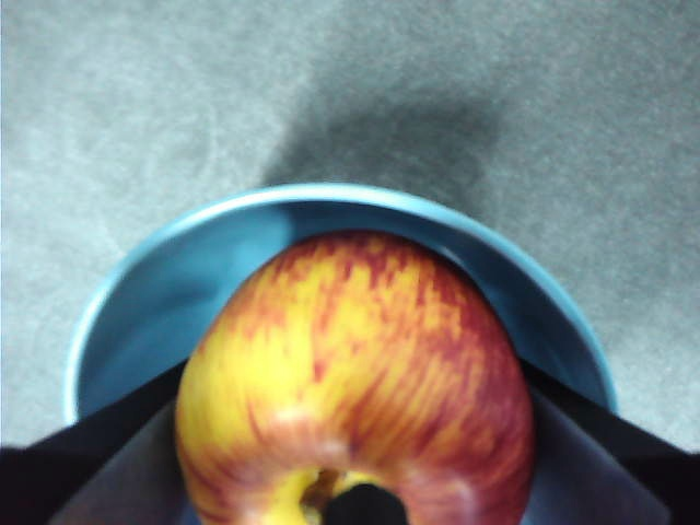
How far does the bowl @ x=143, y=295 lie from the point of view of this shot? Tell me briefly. It's about 11.5 cm away.
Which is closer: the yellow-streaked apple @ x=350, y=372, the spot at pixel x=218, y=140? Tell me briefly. The yellow-streaked apple @ x=350, y=372, I think.
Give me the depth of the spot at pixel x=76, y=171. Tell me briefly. 15.4 cm from the camera.
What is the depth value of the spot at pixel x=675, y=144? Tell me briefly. 13.4 cm from the camera.
